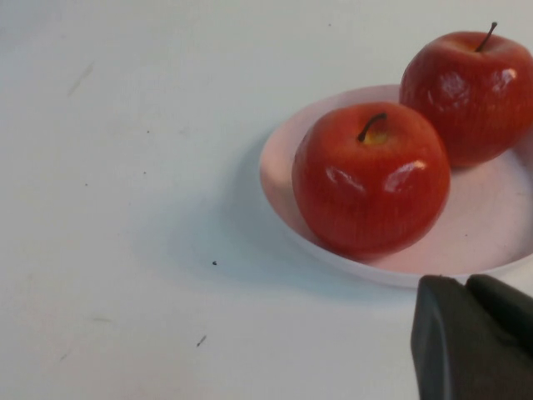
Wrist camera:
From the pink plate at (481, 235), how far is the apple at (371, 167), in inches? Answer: 4.0
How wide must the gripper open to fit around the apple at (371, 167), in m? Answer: 0.074
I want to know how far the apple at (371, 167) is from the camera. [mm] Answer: 228
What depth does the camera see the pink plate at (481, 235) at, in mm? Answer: 286
